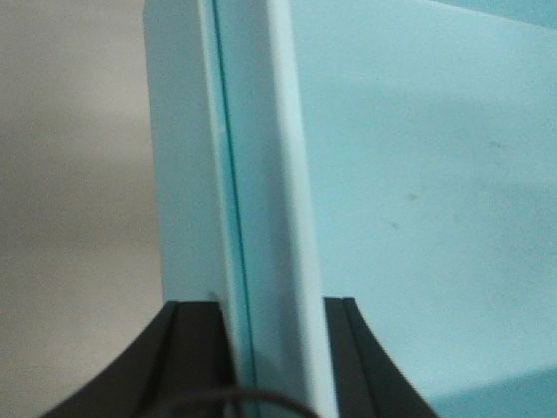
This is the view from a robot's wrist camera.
Find the distance between the spot at pixel x=209, y=342 and the camera. In inches, please. Round it. Number only. 4
Would the spot at pixel x=355, y=286 be farther from the viewpoint than the spot at pixel x=143, y=405? Yes.
What is the depth value of the spot at pixel x=158, y=122? In inches, please. Round it. Number only. 7
Identify whichever of the spot at pixel x=521, y=243 and the spot at pixel x=302, y=7 lies farther from the camera. spot at pixel x=521, y=243
